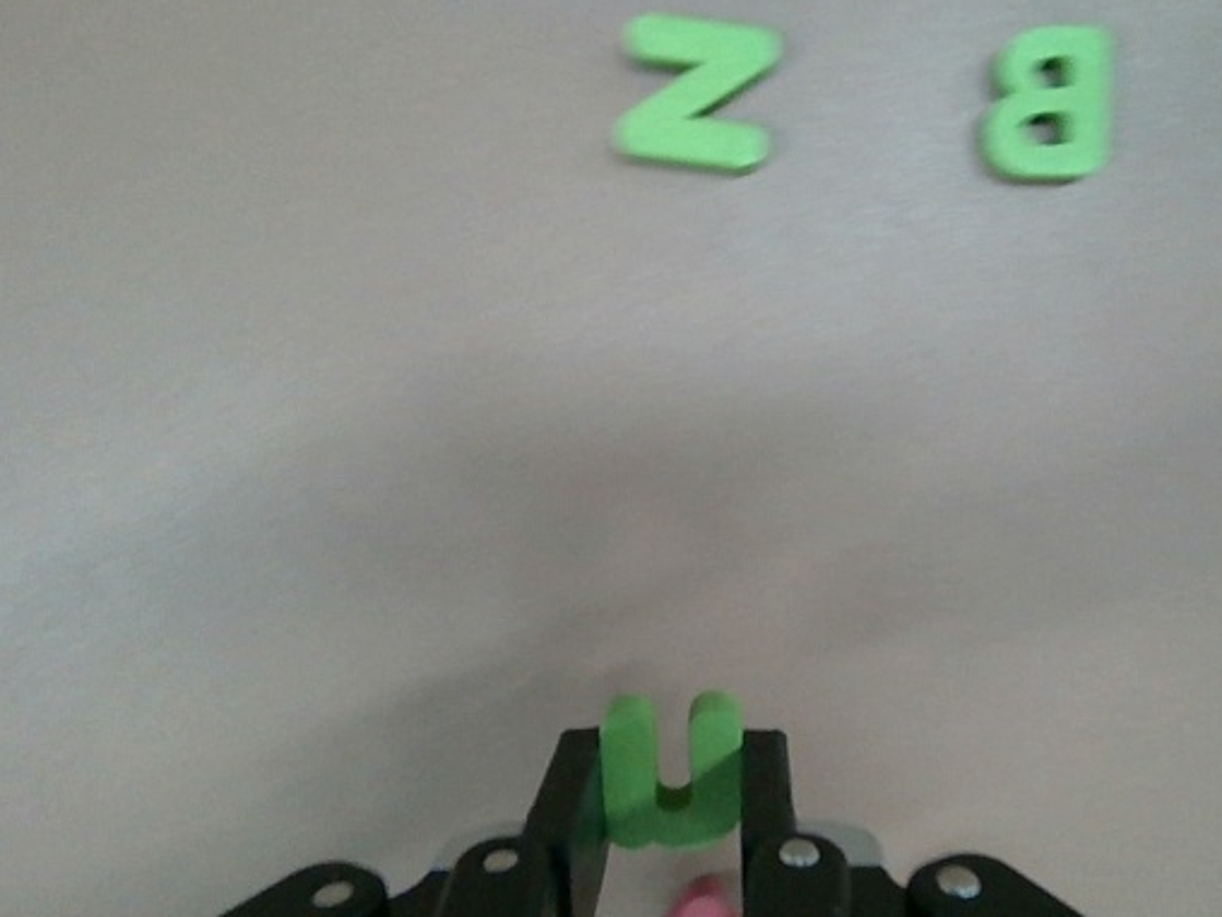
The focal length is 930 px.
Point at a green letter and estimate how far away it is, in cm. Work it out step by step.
Location: (725, 56)
Endpoints: (688, 164), (706, 20)
Size in pixels = √((706 − 688)² + (164 − 20)²) = 145 px
Actual size ≈ 3.1 cm
Distance from the camera = focal length × actual size / size in pixels = 930 × 3.1 / 145 = 19.9 cm
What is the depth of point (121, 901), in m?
0.227
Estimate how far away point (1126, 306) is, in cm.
21.0
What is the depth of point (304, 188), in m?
0.208
